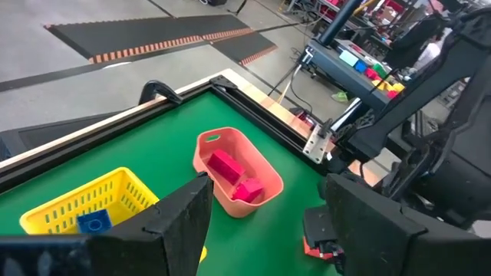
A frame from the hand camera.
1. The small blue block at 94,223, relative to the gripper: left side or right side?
left
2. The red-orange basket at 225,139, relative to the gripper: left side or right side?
left
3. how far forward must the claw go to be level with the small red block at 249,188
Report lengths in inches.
9.5
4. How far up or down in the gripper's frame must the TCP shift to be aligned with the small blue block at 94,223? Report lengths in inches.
down by 5.4
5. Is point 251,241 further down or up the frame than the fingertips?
down
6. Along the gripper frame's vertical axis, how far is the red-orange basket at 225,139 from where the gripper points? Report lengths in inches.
down by 4.2
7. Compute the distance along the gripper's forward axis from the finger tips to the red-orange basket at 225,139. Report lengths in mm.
360
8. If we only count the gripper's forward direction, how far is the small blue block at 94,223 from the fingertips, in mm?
143
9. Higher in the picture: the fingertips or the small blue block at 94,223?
the fingertips
